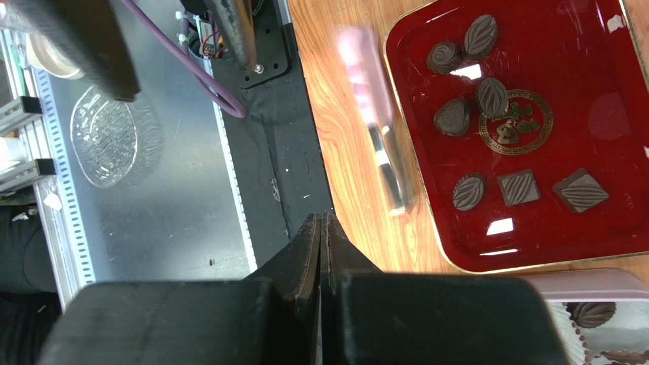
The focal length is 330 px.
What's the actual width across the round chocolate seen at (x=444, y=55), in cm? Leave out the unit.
2.8
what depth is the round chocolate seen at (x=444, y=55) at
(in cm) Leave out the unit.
27.8
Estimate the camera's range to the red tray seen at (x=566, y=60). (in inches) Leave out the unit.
10.1
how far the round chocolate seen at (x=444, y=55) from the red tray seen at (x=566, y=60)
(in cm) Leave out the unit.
9.2
